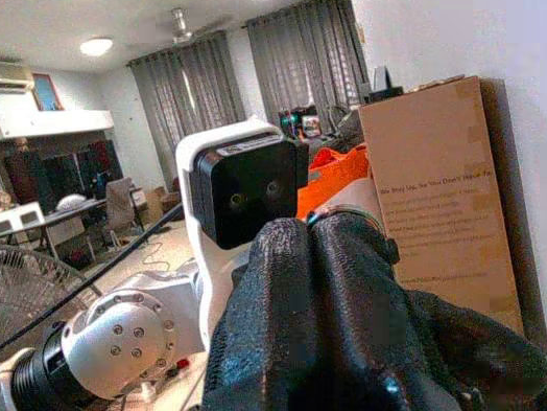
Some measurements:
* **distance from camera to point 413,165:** 67 centimeters
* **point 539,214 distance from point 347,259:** 63 centimeters
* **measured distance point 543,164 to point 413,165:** 18 centimeters
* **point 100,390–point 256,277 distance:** 22 centimeters
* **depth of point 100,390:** 24 centimeters
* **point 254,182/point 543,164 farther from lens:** point 543,164
